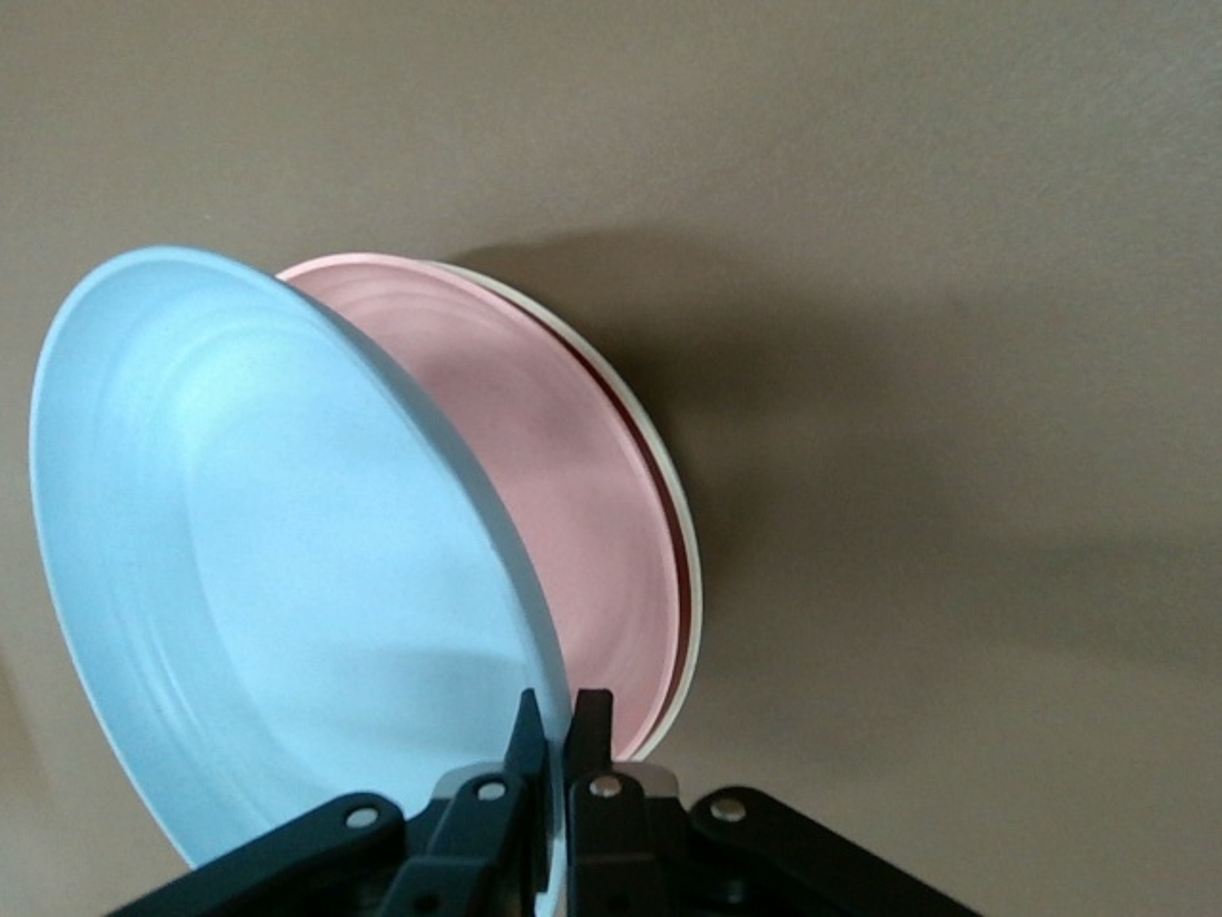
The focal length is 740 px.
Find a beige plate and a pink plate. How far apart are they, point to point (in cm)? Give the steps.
Beige plate: pixel (684, 554), depth ~ 21.4 cm
Pink plate: pixel (573, 499), depth ~ 22.6 cm
Gap in the image plane ~ 3.6 cm
Depth gap = 22.6 - 21.4 = 1.2 cm
Total distance = sqrt(gap in the image plane**2 + depth gap**2) = sqrt(3.6**2 + 1.2**2) = 3.8 cm
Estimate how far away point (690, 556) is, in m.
0.215
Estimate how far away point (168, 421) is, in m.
0.206
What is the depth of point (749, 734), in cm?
24.1
